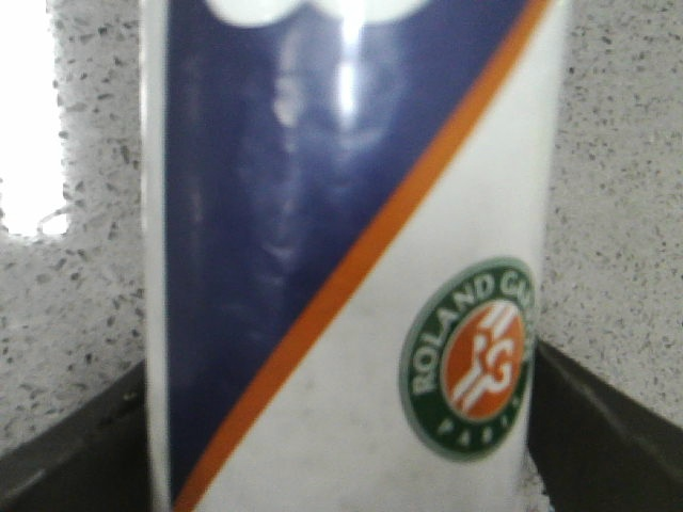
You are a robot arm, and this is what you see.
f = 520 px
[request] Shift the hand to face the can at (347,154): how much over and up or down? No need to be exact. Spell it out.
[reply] zero centimetres to the left and six centimetres up
